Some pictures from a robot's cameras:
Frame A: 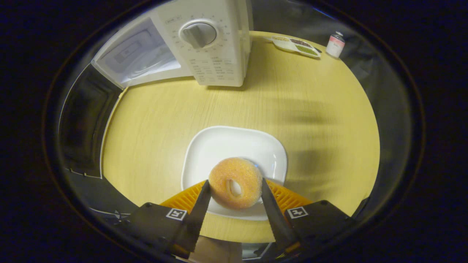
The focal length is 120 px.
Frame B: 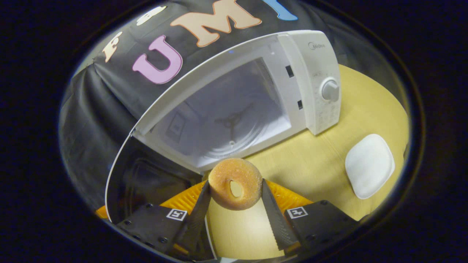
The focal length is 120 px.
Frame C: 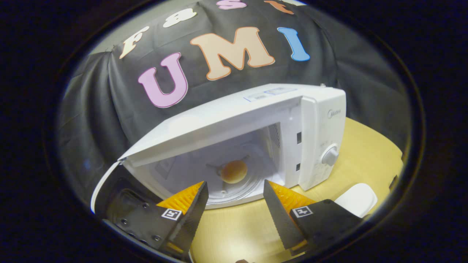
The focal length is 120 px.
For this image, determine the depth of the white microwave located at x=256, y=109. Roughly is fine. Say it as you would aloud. One hundred forty-one millimetres.
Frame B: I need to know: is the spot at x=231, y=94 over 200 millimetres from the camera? Yep.
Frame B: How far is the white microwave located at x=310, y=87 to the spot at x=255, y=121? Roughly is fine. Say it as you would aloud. One hundred eighty-five millimetres.
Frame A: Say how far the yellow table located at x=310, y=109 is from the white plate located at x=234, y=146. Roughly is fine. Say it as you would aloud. One hundred fifty-two millimetres.
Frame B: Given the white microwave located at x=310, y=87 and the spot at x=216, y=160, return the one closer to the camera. The white microwave located at x=310, y=87.
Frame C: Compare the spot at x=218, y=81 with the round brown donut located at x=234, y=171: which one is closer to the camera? The round brown donut located at x=234, y=171.
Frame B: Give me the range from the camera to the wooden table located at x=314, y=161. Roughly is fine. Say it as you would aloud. Two hundred three millimetres.
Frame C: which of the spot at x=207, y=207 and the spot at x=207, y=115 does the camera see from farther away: The spot at x=207, y=207.
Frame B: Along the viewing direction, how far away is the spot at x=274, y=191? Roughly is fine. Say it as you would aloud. One hundred four millimetres.
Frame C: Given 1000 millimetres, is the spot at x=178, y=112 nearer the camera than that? Yep.
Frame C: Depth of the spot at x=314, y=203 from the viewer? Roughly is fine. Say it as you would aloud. Sixty-three millimetres.
